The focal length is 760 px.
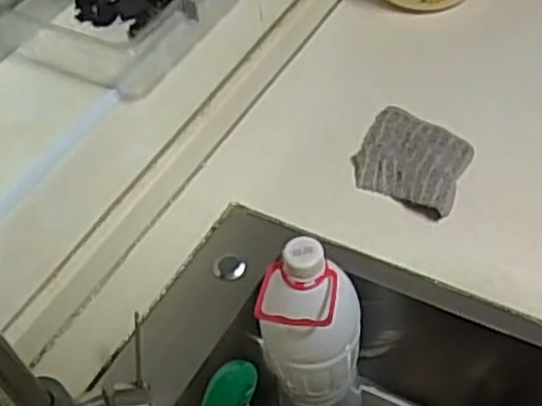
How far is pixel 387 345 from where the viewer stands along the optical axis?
2.841 feet

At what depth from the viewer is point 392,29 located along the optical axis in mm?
969

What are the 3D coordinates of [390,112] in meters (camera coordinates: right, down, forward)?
(0.133, -0.100, 0.847)

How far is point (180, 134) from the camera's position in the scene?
806 millimetres

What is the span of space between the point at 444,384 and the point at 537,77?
0.399 m

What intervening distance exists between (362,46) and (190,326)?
434mm

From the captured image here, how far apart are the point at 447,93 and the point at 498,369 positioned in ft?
1.109

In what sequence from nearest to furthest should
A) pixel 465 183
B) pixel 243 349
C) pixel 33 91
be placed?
1. pixel 33 91
2. pixel 465 183
3. pixel 243 349

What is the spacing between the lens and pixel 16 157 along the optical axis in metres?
0.683

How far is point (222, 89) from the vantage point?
85.6 cm

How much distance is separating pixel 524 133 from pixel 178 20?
1.344 ft

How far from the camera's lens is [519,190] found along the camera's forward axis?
0.778 m

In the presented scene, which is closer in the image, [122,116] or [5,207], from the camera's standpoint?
[5,207]

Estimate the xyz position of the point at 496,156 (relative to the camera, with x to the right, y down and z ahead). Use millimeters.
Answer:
(251, -52, 834)

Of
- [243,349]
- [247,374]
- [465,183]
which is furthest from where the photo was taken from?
[243,349]

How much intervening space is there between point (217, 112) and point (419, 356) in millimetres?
355

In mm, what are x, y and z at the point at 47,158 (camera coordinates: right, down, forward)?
(-192, -37, 690)

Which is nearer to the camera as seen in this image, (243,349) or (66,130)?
(66,130)

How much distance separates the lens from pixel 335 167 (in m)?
0.848

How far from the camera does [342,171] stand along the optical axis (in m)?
0.847

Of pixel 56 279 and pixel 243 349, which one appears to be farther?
pixel 243 349

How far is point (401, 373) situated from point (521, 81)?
1.283 feet

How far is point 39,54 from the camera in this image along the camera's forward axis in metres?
0.739
